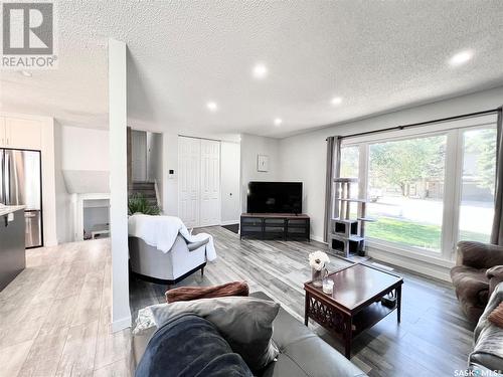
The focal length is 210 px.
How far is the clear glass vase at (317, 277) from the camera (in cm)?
192.2
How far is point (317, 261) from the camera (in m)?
1.87
